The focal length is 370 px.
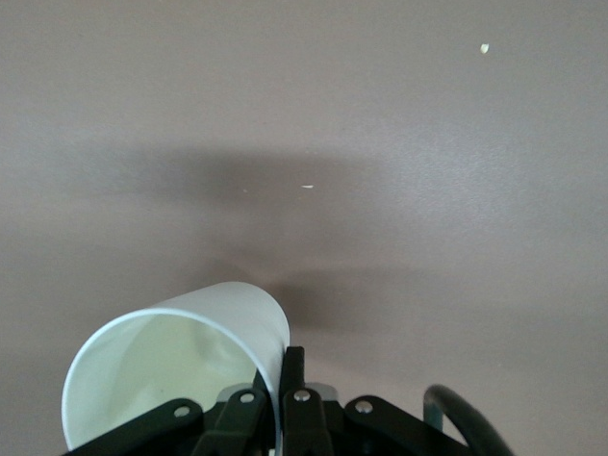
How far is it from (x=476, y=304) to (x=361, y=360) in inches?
3.09

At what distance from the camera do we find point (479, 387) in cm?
22.8

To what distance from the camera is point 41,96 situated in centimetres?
23.6

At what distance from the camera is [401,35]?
209mm

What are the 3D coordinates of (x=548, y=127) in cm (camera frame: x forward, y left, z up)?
(20.7, -13.8, 5.7)

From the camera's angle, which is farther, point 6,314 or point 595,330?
point 6,314

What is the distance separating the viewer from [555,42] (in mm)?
202

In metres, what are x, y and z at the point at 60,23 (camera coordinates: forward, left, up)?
(0.229, 0.150, 0.126)

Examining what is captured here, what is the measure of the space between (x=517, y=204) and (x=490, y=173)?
0.02 metres

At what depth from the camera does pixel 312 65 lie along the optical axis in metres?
0.22

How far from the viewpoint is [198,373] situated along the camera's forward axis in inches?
7.63

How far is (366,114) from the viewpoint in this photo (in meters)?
0.22

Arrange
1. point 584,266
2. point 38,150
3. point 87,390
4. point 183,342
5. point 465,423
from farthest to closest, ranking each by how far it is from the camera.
point 38,150, point 584,266, point 183,342, point 87,390, point 465,423

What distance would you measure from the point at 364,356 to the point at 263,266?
0.279 feet

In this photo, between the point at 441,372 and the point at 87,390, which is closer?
the point at 87,390

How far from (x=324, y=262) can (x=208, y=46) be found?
0.15m

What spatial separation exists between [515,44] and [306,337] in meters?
0.21

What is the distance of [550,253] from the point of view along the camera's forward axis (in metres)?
0.21

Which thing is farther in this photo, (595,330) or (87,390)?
(595,330)

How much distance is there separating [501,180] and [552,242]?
0.156 ft

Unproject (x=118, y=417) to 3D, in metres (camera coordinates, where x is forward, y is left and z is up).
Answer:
(0.146, 0.073, -0.075)

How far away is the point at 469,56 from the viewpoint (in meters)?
0.21

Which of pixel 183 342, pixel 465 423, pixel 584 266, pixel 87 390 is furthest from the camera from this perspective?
pixel 584 266
